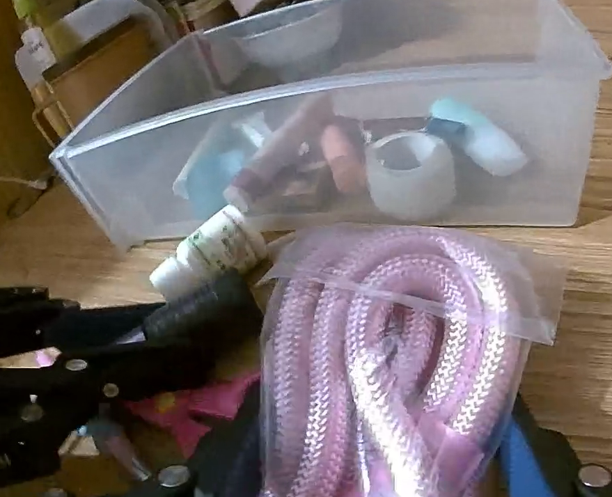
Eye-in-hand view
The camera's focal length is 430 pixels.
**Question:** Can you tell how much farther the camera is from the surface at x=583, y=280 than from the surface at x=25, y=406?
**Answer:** 42 mm

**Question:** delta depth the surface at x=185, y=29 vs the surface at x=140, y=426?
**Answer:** 181 mm

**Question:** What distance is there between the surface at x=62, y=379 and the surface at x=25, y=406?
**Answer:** 16 mm

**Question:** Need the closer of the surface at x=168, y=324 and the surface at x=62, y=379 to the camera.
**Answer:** the surface at x=62, y=379

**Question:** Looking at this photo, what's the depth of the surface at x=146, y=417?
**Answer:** 150 mm

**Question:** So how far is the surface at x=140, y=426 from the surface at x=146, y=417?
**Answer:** 11 mm

